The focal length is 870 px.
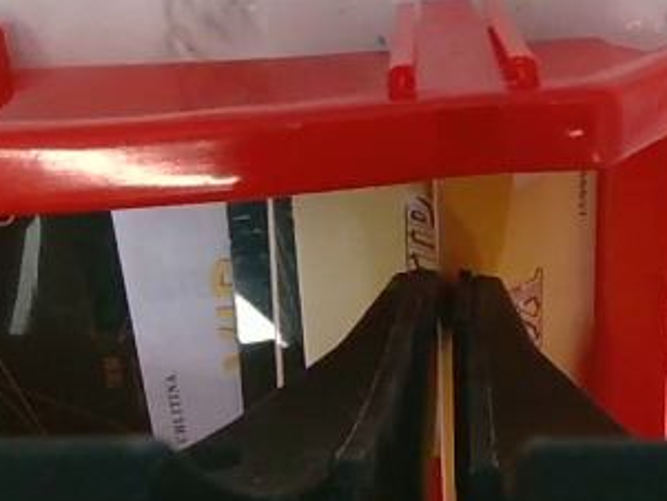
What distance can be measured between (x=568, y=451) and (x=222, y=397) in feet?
0.528

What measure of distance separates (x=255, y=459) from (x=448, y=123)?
0.046m

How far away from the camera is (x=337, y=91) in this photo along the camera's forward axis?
158mm

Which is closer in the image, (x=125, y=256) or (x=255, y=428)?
(x=255, y=428)

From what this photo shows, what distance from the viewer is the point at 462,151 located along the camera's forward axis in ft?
0.339

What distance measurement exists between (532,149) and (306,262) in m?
0.077

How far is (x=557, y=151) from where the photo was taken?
10.2 cm

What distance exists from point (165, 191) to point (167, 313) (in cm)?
8.5

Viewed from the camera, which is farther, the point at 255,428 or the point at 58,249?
the point at 58,249

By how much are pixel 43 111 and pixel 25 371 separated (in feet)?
0.194

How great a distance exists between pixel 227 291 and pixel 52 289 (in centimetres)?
3.5

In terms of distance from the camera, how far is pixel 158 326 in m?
0.189

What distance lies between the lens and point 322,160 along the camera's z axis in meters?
0.105

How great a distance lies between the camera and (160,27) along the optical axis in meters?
0.176

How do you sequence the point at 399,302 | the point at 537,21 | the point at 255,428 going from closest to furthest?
the point at 255,428, the point at 399,302, the point at 537,21

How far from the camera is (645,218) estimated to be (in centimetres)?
15.3

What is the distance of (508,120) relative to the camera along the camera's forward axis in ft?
0.331

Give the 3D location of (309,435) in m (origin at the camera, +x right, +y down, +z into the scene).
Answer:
(-0.002, 0.017, 0.084)

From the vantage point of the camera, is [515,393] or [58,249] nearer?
[515,393]

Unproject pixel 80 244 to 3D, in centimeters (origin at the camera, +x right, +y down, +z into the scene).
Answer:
(-4.9, -0.2, 18.3)

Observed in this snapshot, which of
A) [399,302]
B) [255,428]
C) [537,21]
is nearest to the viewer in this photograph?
[255,428]

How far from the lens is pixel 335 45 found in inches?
6.85

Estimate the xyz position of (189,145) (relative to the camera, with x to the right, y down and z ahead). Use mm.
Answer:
(-16, -12, 105)
